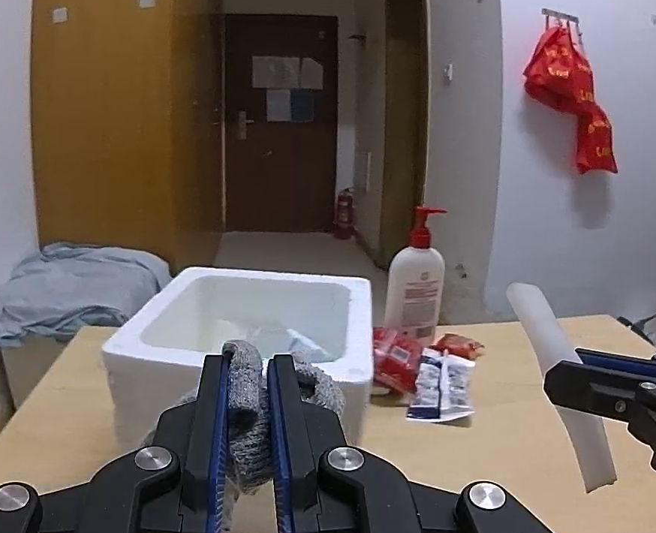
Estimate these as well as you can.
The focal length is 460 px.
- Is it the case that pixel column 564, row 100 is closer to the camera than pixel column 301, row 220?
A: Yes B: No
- A: Yes
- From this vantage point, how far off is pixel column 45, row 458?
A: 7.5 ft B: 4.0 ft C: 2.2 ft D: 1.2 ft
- D: 1.2 ft
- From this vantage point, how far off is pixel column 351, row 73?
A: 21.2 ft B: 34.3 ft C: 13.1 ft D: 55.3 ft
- C: 13.1 ft
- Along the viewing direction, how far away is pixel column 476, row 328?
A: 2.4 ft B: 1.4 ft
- A: 2.4 ft
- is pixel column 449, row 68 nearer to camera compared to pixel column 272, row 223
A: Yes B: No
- A: Yes
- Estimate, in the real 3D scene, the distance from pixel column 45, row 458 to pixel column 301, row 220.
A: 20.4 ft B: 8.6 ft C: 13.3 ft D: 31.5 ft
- C: 13.3 ft
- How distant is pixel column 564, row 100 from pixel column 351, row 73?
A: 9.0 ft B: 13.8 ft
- A: 9.0 ft
